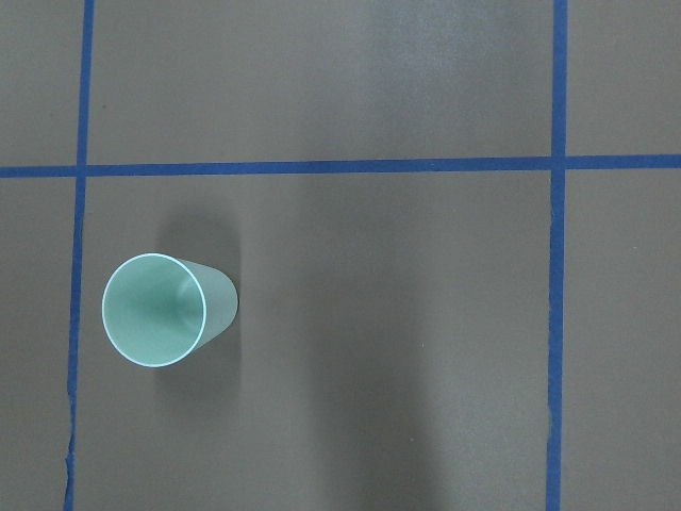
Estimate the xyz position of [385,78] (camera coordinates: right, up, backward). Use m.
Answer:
(0.036, 0.141, -0.394)

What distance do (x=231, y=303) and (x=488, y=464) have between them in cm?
23.4

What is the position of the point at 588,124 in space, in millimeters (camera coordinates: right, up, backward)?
(186, 97, -367)

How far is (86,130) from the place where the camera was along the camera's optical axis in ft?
1.449

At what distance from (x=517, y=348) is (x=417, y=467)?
121 millimetres

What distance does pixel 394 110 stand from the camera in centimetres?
39.3

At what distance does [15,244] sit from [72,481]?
0.221 metres

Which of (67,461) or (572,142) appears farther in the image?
(67,461)

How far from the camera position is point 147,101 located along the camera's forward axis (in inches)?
16.98

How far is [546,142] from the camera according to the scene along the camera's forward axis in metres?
0.372

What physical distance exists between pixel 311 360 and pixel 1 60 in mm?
404

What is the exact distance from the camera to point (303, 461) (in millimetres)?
399

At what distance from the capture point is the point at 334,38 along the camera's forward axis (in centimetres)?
40.2

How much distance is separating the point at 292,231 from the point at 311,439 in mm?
170

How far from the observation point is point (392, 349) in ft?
1.274

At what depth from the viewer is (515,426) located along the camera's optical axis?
37.0 cm

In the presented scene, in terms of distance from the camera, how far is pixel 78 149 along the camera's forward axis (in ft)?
1.452

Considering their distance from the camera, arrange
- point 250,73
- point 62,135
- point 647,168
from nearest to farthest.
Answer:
1. point 647,168
2. point 250,73
3. point 62,135

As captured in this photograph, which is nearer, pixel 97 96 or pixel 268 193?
pixel 268 193

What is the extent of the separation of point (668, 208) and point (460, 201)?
0.148 m

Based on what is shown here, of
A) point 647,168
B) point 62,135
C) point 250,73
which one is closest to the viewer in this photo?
point 647,168

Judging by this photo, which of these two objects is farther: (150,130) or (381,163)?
(150,130)

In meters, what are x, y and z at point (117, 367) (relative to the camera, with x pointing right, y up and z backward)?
(-0.196, -0.100, -0.430)
